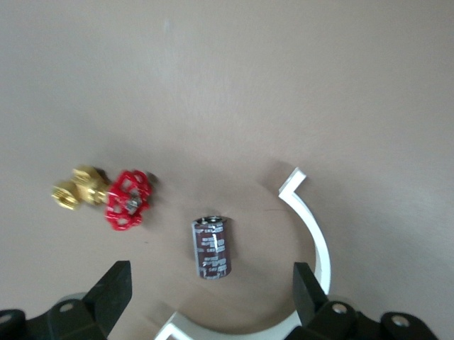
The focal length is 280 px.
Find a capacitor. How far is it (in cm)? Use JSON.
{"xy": [211, 248], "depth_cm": 22.3}
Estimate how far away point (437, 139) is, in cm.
21.8
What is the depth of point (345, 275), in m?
0.237
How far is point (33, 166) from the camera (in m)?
0.264
